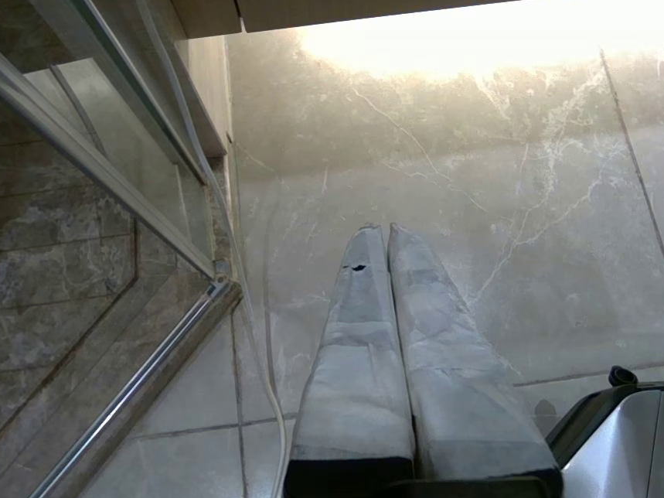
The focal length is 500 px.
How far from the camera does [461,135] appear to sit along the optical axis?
70.0cm

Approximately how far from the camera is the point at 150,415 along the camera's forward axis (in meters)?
0.574

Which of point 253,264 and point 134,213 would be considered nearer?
point 134,213

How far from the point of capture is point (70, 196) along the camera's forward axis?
64.1 centimetres

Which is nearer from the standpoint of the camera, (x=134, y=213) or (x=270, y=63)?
(x=134, y=213)

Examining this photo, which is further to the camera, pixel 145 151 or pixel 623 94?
pixel 623 94

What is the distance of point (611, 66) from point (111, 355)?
791 millimetres

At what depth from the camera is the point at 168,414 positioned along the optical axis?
1.887 ft

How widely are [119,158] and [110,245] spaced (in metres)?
0.290

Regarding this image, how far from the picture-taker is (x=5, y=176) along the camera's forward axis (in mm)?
648

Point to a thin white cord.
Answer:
(277, 406)

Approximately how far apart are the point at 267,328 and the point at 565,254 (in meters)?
0.400

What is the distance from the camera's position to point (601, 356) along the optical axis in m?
0.614

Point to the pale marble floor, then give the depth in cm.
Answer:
[540, 212], 66.8 cm

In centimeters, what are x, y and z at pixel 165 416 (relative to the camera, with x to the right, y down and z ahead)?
(-19.6, 19.6, 57.4)

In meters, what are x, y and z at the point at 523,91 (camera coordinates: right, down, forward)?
(0.275, -0.227, 0.722)

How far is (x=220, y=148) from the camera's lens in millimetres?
621

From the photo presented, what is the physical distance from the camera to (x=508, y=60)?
0.738m

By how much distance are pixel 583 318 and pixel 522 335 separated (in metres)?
0.084

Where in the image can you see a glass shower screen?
(101, 134)
